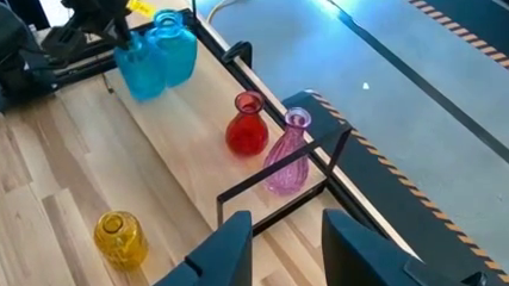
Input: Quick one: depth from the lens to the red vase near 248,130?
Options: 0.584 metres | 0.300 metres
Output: 0.584 metres
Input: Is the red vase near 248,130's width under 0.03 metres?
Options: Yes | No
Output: No
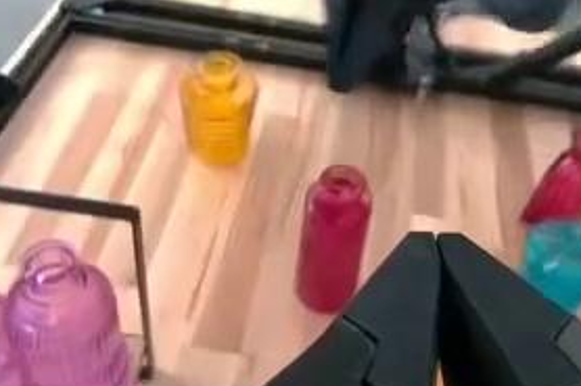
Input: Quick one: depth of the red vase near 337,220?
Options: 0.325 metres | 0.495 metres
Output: 0.495 metres
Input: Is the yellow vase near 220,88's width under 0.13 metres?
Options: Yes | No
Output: Yes
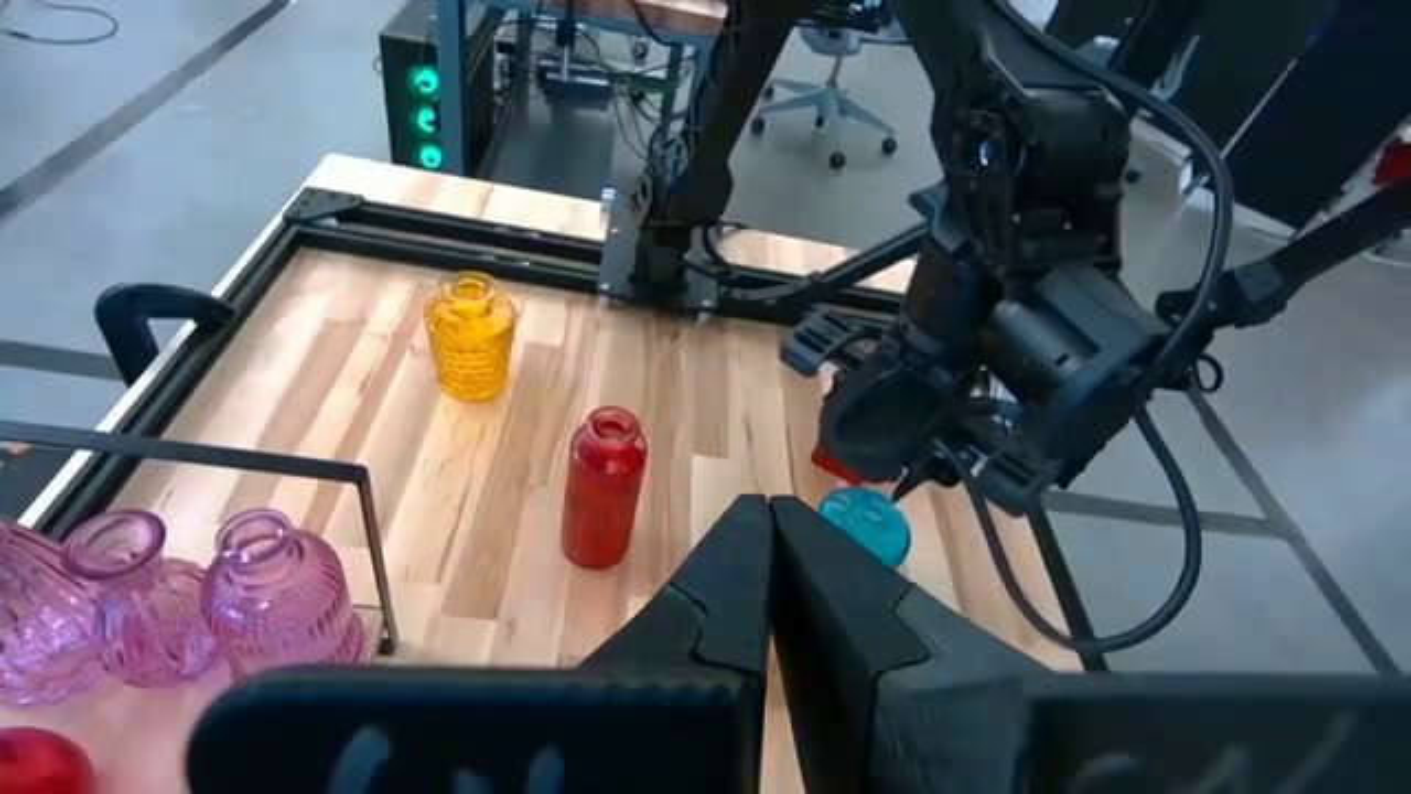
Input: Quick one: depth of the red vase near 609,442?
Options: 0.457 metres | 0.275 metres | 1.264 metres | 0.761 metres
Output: 0.457 metres
